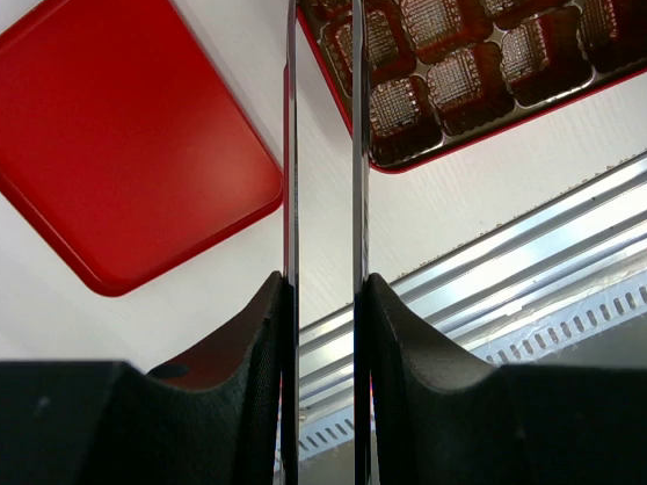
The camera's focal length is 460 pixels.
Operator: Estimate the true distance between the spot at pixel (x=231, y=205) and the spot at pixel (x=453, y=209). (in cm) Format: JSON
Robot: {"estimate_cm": 16.4}
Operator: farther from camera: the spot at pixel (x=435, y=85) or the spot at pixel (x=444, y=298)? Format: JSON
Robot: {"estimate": "spot at pixel (x=444, y=298)"}
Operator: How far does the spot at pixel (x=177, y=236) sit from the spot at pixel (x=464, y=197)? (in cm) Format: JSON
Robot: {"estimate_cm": 21.6}
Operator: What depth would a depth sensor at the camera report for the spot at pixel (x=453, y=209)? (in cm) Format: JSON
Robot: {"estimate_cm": 33.1}
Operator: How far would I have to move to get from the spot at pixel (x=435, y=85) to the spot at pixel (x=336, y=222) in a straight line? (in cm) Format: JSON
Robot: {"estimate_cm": 11.9}
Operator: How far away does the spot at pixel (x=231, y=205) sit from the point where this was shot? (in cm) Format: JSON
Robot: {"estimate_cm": 33.7}
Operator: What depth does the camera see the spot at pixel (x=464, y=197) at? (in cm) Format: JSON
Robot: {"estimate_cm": 32.7}
